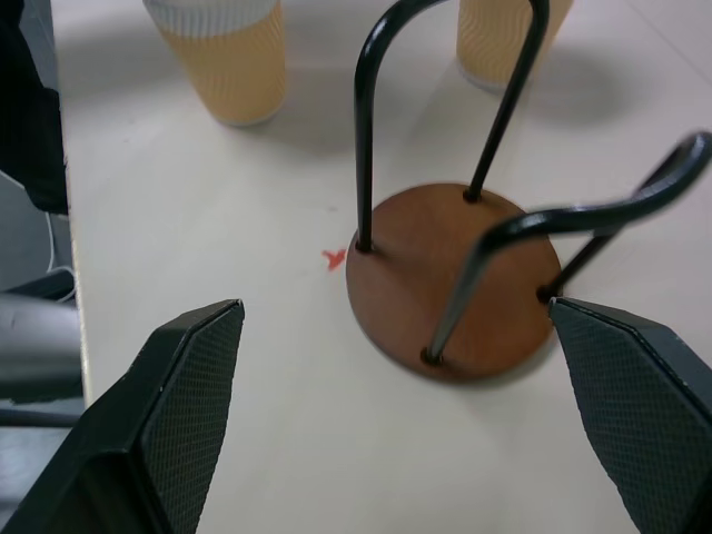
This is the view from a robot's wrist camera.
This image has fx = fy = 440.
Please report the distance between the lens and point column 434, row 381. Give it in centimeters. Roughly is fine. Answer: 20 cm
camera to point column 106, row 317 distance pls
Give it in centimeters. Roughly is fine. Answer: 22 cm
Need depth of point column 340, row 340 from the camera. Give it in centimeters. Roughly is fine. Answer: 21 cm
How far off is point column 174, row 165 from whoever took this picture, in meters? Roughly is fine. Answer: 0.26 m
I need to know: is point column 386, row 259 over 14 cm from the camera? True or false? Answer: True
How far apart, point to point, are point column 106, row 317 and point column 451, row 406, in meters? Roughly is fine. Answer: 0.17 m
